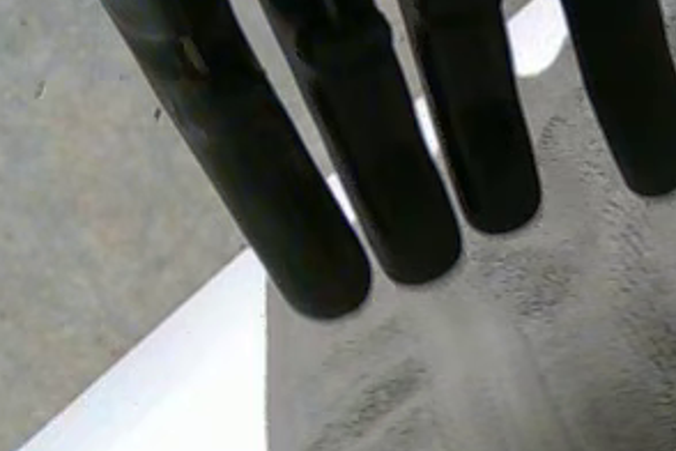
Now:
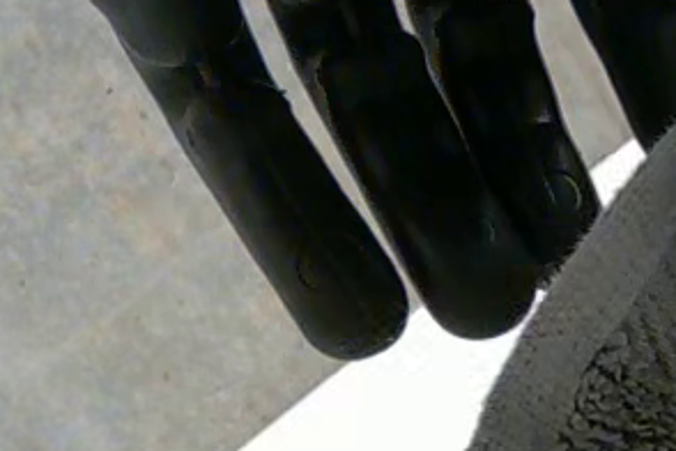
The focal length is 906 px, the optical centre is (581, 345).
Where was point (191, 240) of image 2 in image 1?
[14, 171]
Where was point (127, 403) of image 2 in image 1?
out of view
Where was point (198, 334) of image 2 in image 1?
[33, 269]
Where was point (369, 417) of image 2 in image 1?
[216, 339]
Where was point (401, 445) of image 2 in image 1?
[245, 361]
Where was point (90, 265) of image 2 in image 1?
out of view
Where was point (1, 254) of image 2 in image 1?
out of view
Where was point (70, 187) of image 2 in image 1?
out of view
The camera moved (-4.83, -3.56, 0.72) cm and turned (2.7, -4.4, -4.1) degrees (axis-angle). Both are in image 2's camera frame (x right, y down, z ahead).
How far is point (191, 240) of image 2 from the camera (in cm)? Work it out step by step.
Same point in image 1: (14, 171)
Lens distortion: too large to triangulate
Depth by eye ≈ 55.9 cm
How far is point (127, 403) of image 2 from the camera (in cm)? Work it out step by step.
Same point in image 1: out of view, so can't triangulate
Depth by eye ≈ 56.6 cm
